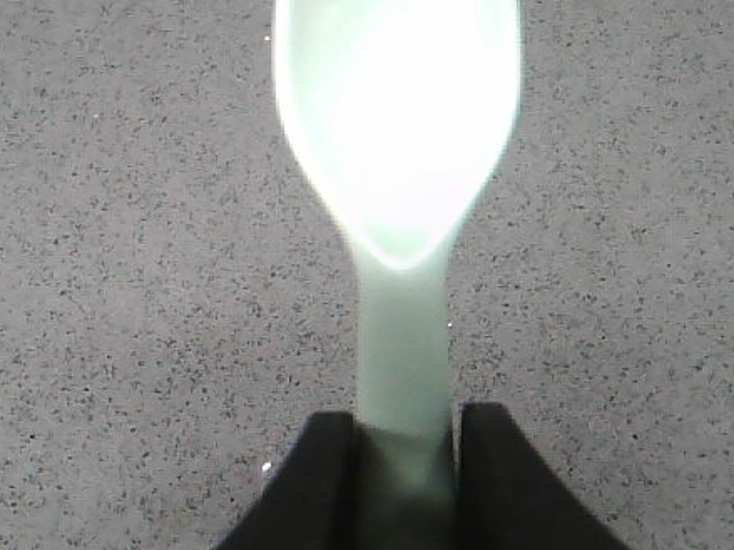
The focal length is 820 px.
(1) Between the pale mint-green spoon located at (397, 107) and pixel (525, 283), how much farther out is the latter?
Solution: approx. 293 mm
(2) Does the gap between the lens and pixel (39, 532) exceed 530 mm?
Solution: no
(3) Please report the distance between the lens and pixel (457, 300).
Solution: approx. 403 mm
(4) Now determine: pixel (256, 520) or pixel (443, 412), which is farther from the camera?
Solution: pixel (443, 412)
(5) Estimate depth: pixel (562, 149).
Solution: approx. 429 mm
